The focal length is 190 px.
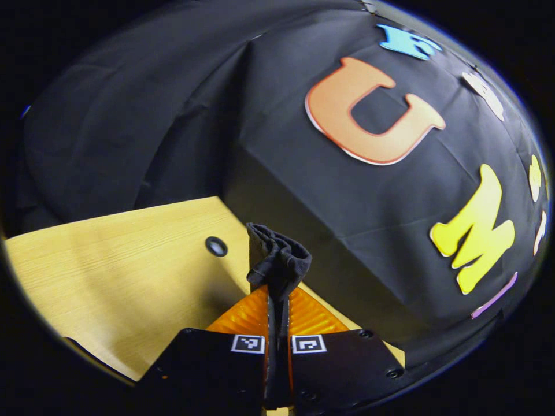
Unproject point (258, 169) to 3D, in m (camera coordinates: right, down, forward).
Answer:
(-0.048, -0.112, 0.464)

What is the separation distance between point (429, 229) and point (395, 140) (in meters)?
0.275

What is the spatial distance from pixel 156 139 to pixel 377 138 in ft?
1.996

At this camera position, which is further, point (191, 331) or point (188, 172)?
point (188, 172)

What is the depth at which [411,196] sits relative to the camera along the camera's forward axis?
0.366m

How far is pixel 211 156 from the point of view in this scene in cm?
49.5

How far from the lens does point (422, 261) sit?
1.230 ft

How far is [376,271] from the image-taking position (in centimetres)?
43.0

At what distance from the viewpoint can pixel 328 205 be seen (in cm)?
43.6

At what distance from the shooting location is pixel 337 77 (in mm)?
345

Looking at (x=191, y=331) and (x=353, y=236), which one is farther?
(x=353, y=236)

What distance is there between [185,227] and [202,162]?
0.228 metres

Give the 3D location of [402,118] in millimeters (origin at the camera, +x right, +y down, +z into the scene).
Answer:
(306, -254, 329)

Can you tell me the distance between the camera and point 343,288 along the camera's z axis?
1.571 ft

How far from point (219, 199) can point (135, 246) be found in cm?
30.4

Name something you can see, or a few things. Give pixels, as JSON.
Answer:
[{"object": "table", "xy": [115, 277]}, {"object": "jeans", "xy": [279, 260]}]

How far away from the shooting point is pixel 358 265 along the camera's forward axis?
0.442 m
